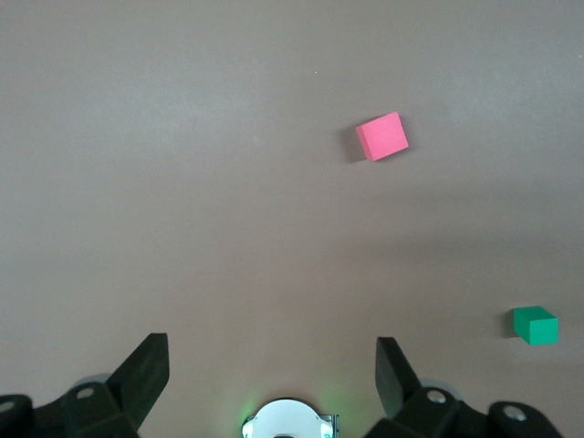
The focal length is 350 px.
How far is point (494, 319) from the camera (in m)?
0.68
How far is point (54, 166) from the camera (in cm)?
63.9
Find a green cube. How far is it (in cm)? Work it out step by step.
Location: (534, 323)
Edge pixels: (536, 306), (536, 344)
Span in pixels = 344 − 306 = 38 px
Real span ≈ 7.2 cm
Depth = focal length × real span / span in pixels = 350 × 7.2 / 38 = 66.3 cm
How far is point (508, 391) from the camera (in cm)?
71.6
